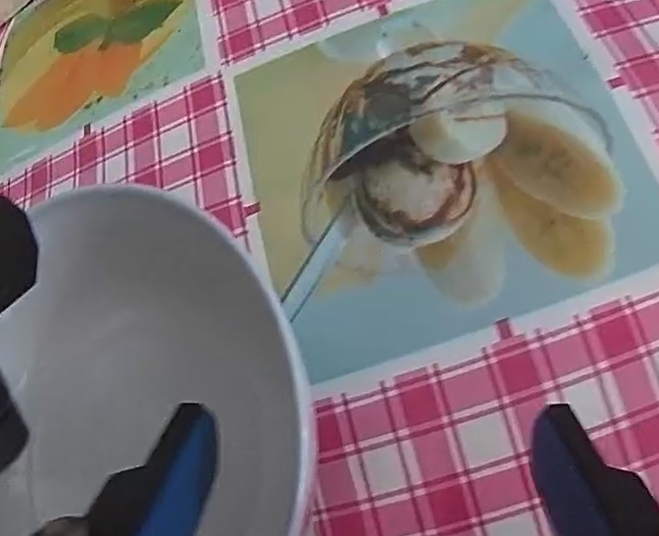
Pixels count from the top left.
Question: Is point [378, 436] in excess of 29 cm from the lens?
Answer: no

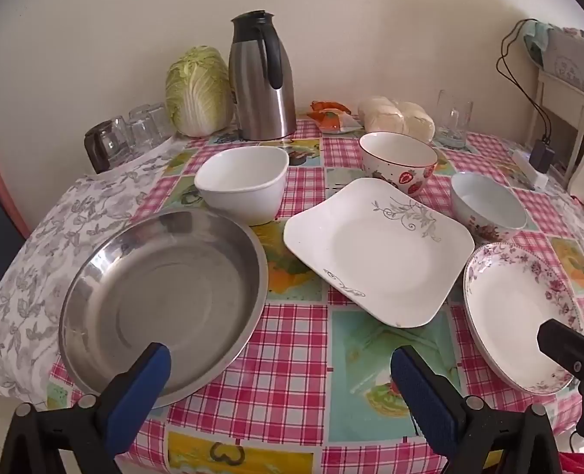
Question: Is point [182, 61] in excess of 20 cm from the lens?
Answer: yes

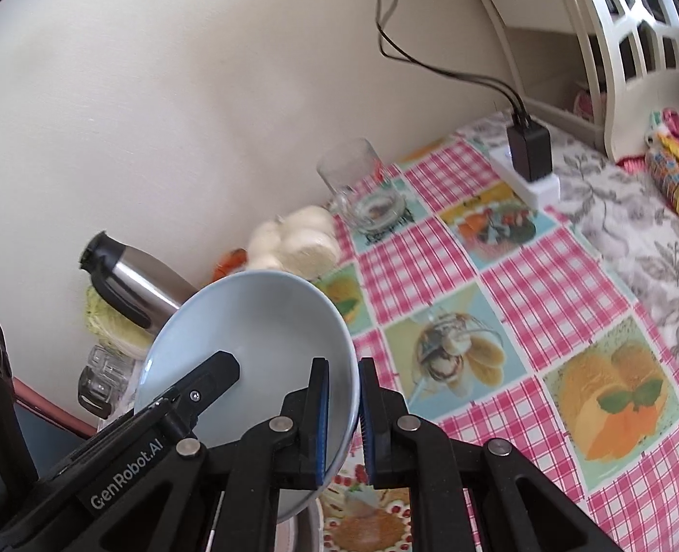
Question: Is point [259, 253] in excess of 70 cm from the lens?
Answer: no

